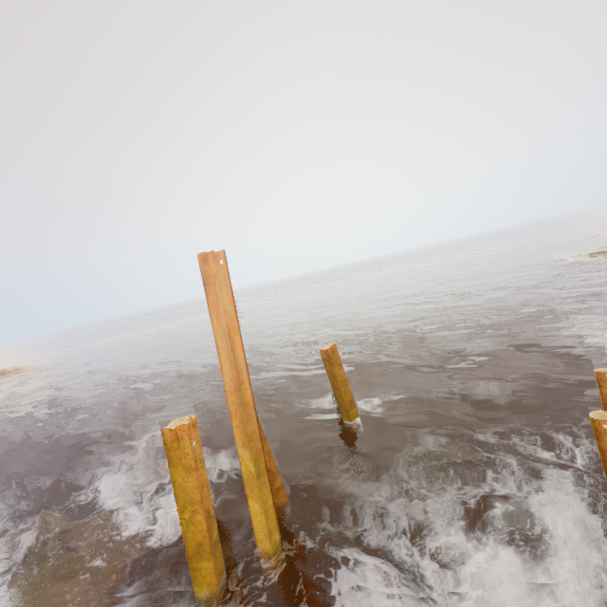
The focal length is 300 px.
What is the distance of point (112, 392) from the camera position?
22.4 m

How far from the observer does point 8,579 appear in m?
6.49

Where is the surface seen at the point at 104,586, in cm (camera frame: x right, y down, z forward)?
(-375, 534, 573)

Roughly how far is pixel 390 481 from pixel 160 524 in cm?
559

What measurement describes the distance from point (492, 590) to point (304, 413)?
779cm

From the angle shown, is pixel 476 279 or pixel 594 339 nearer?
pixel 594 339

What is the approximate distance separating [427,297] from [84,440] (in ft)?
97.6

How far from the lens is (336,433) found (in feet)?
32.9

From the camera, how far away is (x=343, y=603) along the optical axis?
4977mm

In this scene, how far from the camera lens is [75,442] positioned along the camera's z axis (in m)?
14.4

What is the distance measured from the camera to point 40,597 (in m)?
5.78

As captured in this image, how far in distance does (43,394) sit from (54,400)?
5.39 meters

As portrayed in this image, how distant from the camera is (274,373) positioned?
18.0 m

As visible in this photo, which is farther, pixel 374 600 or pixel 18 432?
pixel 18 432

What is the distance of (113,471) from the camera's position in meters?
10.9

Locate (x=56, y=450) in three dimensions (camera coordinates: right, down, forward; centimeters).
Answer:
(-1135, 677, 1394)

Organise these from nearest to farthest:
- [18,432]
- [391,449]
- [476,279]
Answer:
[391,449] → [18,432] → [476,279]

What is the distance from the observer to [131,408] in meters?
17.6

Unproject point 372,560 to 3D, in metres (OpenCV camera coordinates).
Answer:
(1.26, 4.72, 5.58)

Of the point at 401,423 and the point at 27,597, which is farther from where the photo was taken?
the point at 401,423

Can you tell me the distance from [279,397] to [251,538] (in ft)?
24.6

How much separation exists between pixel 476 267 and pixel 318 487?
4892 cm

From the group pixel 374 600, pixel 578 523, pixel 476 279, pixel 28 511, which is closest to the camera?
pixel 374 600
